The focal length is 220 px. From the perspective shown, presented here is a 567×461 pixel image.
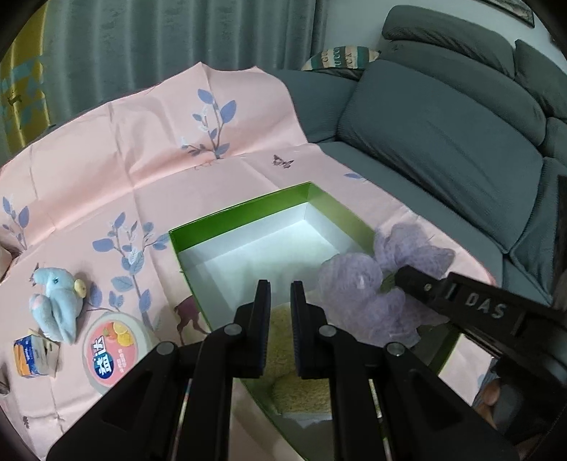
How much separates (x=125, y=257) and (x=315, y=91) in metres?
0.713

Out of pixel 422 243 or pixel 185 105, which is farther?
pixel 185 105

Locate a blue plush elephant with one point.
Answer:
(57, 303)

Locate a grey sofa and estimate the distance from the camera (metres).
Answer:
(444, 133), 0.442 metres

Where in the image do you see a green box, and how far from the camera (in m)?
(243, 218), 0.277 m

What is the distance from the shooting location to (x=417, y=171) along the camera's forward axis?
506mm

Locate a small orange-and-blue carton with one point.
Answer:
(34, 357)

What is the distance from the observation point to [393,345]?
2.66 inches

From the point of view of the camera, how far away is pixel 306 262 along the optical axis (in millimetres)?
299

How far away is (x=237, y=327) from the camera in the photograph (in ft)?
0.264

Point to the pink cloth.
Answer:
[156,140]

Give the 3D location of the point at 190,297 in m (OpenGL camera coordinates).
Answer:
(-0.113, -0.081, -0.243)

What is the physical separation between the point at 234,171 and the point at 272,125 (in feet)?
0.670

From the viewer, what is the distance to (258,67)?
918 mm

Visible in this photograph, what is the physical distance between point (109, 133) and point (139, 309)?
394mm

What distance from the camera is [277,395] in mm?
125

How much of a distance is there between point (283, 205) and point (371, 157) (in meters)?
0.467

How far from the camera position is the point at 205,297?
24.5cm

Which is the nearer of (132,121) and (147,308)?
(147,308)

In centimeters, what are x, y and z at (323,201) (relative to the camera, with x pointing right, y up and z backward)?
(5.6, 4.0, -30.0)

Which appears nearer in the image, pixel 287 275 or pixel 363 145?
pixel 287 275

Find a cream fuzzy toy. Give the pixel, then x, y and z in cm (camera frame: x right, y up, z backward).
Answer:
[300, 386], at (1.2, -10.9, -12.7)

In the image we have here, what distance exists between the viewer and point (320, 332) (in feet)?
0.256
